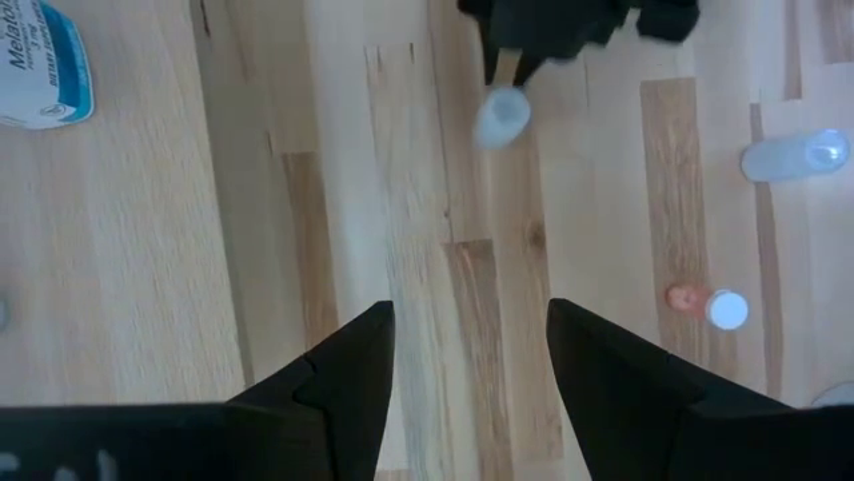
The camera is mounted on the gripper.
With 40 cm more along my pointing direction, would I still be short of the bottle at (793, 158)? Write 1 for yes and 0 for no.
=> 0
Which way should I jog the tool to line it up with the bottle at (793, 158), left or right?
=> I'm going with right.
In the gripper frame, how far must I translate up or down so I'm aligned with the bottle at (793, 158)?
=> Offset is 0.9 cm up.
